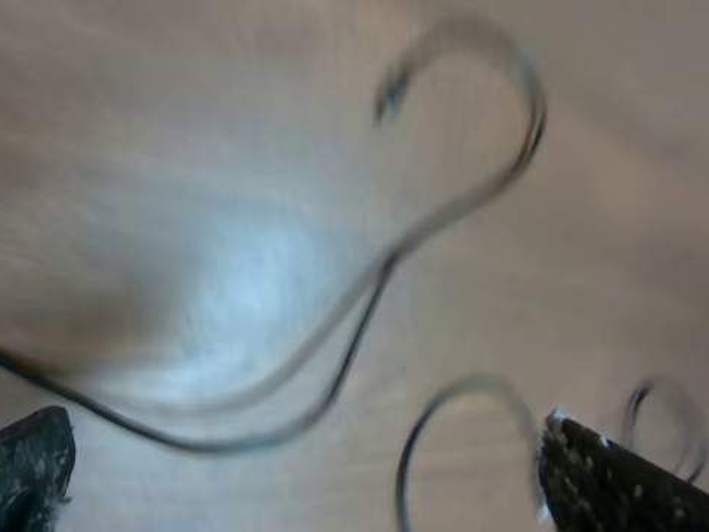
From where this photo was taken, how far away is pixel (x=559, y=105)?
39.1 cm
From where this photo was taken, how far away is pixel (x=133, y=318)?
24.5 cm
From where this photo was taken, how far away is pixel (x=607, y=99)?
41.8 cm
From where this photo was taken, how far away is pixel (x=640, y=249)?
44.1 cm
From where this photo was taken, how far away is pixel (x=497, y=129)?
36.1 cm
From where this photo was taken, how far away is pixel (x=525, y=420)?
37.8 cm
